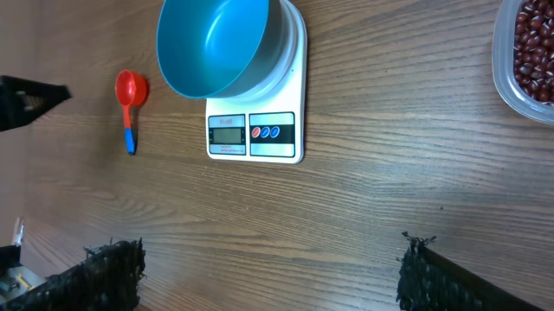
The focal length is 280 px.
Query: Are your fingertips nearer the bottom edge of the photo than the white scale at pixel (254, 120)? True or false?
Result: True
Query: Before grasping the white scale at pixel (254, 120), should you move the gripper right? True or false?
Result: False
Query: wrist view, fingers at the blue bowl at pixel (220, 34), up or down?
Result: Up
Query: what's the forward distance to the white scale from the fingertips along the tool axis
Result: 27.7 cm
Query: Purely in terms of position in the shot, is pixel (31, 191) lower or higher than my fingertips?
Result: Higher
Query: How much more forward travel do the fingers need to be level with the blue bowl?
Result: 33.6 cm
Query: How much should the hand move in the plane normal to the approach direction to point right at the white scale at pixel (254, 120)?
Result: Left 2.7 cm and down 4.0 cm
